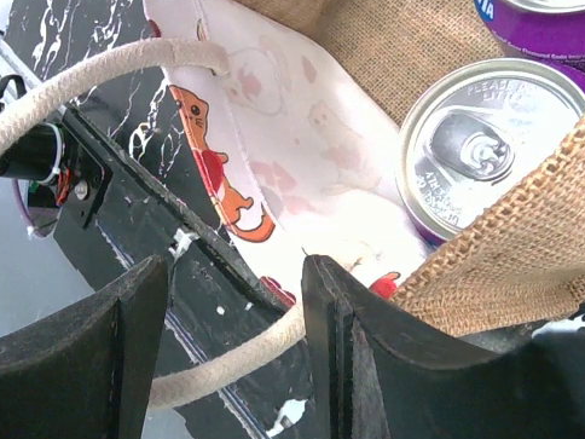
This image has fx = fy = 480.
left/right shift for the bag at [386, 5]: right by 8.3 centimetres
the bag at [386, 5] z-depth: 27.4 centimetres
